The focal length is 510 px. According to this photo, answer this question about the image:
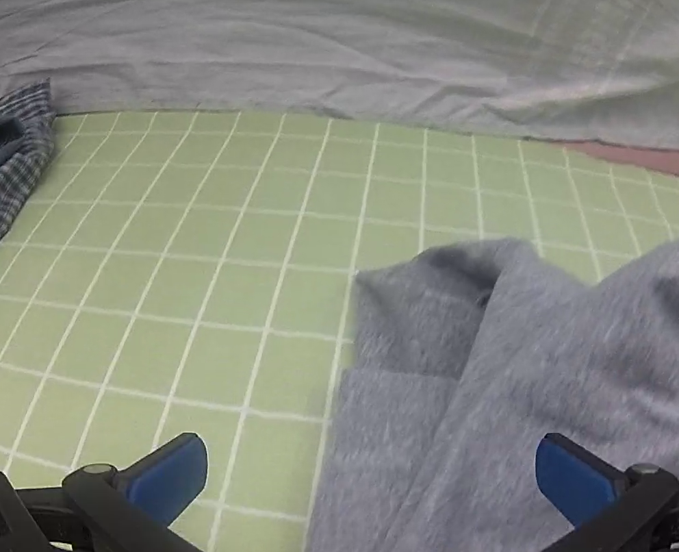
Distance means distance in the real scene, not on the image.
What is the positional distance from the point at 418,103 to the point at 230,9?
0.179m

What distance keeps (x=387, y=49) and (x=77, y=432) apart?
1.145ft

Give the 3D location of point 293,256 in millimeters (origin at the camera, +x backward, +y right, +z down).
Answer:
(-298, -27, -11)

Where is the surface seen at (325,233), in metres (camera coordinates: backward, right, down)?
(-0.311, -0.009, -0.026)

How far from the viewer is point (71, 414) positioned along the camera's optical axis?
22.3cm

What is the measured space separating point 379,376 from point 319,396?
0.108 feet

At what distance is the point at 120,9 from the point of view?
1.288 ft

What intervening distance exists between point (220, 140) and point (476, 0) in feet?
0.744

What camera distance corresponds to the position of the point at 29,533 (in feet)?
0.207

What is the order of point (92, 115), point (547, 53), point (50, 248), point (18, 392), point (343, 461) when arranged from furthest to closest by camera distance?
point (92, 115) > point (547, 53) > point (50, 248) > point (18, 392) > point (343, 461)

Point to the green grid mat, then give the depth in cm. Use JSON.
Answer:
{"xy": [208, 258], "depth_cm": 29.6}

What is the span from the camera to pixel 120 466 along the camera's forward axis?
20.6 centimetres

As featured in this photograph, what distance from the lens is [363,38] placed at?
0.384 metres

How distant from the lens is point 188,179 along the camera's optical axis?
35.3 cm

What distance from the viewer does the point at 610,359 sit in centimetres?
15.7

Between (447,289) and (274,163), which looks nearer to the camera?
(447,289)

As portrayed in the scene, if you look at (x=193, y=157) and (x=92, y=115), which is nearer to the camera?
(x=193, y=157)

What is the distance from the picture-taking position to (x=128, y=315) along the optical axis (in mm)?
267
